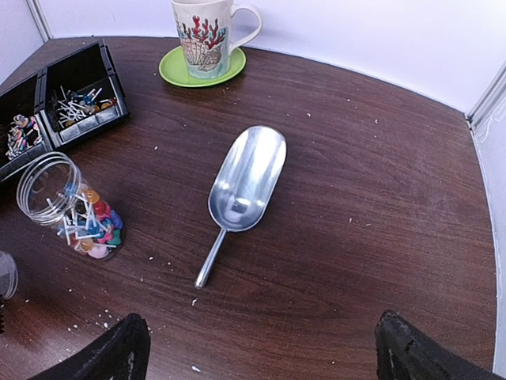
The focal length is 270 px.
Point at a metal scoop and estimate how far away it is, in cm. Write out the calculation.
Location: (246, 182)
Endpoints: (202, 287), (268, 127)
Span in pixels = sqrt((268 - 202)^2 + (287 - 127)^2) = 173 px
Physical span ≈ 17.7 cm
Distance from the camera = focal length * physical span / span in pixels = 270 * 17.7 / 173 = 27.6 cm
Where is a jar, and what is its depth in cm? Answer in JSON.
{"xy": [55, 186], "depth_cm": 30.5}
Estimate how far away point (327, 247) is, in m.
0.284
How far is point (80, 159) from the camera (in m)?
0.330
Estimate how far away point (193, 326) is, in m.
0.235
